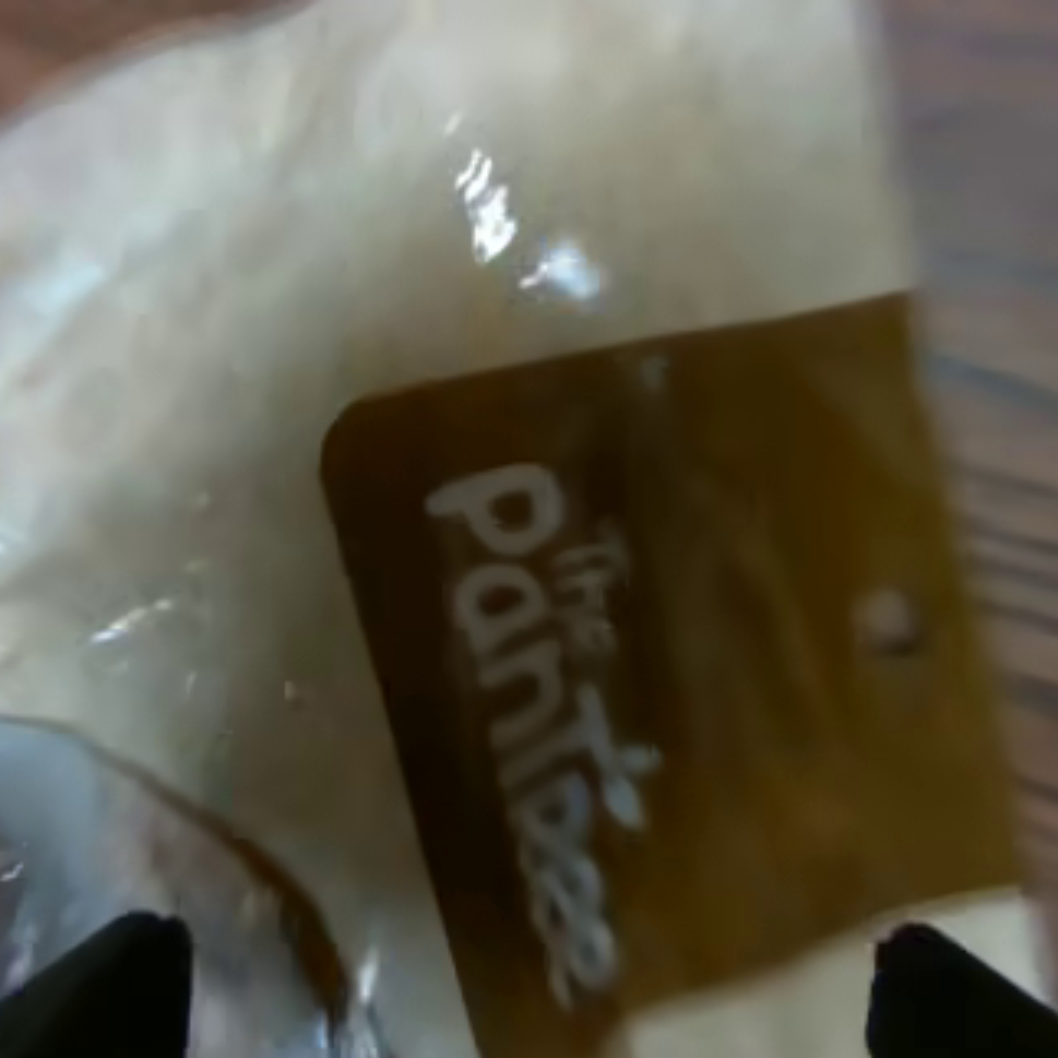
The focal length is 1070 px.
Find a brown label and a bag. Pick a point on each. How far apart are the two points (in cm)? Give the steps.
Brown label: at (643, 656), depth ≈ 12.0 cm
Bag: at (581, 427), depth ≈ 11.7 cm
Difference across the image ≈ 2.6 cm
Depth difference = 12.0 - 11.7 = 0.3 cm
Distance = √(difference across the image² + depth difference²) = √(2.6² + 0.3²) = 2.6 cm
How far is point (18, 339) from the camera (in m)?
0.12
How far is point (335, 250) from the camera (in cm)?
11.4
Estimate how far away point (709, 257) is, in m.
0.11
